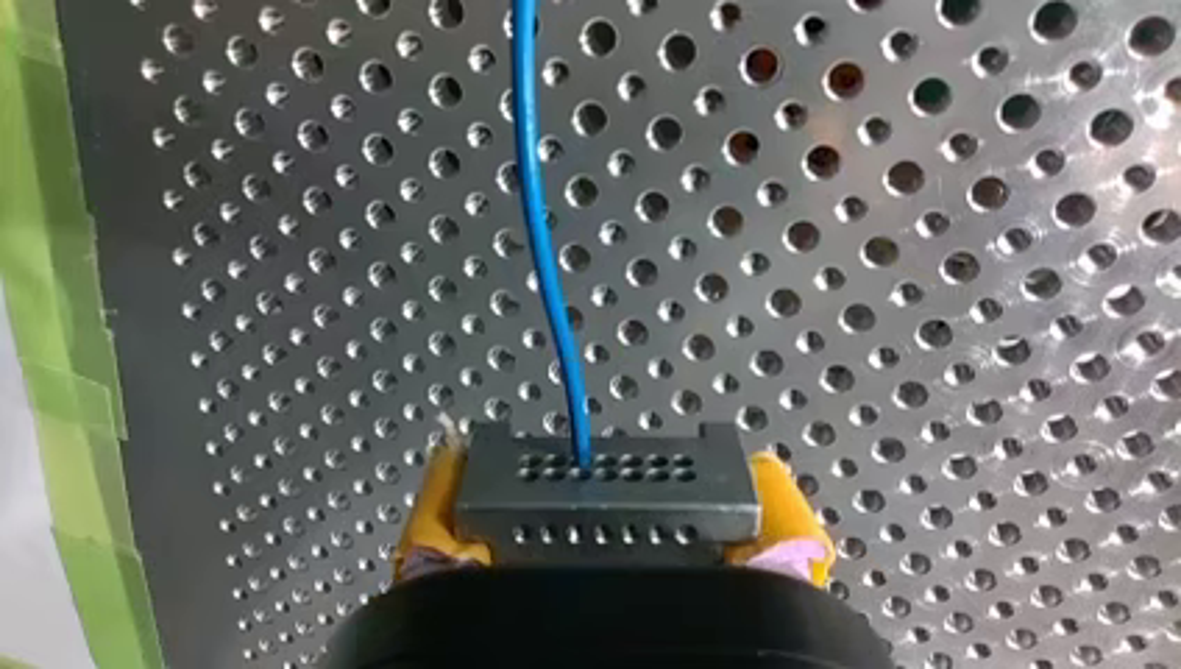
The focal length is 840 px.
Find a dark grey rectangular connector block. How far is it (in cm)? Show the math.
Pixel: (661, 503)
Edges: (460, 494), (753, 494)
Size in pixels = 753 − 460 = 293 px
Actual size ≈ 4.0 cm
Depth = focal length × actual size / size in pixels = 840 × 4.0 / 293 = 11.5 cm
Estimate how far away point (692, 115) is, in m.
0.213
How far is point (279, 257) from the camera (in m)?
0.267
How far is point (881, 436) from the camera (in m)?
0.247
